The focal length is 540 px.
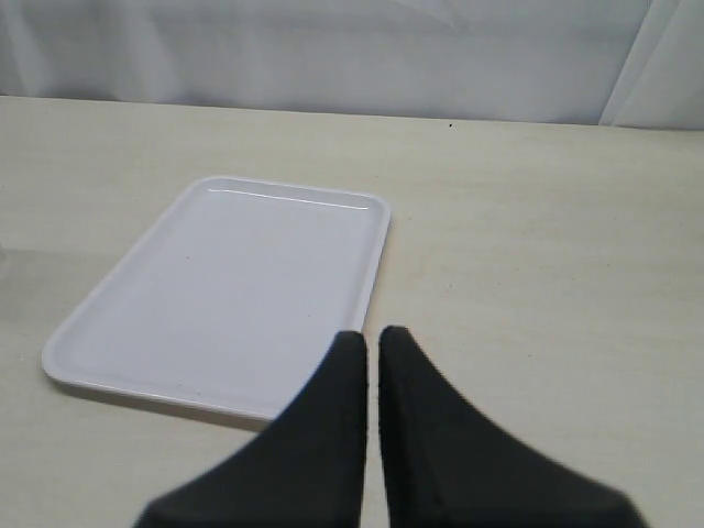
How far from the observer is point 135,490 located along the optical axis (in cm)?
28.6

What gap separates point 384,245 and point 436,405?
0.382m

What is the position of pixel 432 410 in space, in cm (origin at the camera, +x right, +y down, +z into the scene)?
(1.2, 2.5, 8.0)

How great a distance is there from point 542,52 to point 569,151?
0.388ft

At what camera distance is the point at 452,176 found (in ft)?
1.857

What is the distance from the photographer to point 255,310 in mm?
396

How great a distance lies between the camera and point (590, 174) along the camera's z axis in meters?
0.579

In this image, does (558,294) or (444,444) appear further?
(558,294)

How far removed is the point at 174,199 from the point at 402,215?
0.216 m

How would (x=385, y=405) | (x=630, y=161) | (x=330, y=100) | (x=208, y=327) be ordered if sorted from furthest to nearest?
(x=330, y=100) → (x=630, y=161) → (x=208, y=327) → (x=385, y=405)

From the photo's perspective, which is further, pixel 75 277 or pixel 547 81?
pixel 547 81

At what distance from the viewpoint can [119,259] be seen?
0.439 meters

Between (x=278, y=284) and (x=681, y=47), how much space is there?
527 millimetres

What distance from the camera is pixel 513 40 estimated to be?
24.55 inches

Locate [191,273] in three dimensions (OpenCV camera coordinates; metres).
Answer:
(-0.125, 0.026, 0.428)

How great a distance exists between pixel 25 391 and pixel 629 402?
37.0 cm

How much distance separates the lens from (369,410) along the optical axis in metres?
0.108

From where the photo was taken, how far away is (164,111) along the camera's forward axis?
69.0 cm

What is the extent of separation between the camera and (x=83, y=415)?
0.321 metres

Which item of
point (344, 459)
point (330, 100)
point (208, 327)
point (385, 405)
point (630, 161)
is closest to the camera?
point (344, 459)

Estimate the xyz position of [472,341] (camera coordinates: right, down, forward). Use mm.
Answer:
(84, 70, 373)

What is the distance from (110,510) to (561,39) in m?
0.615
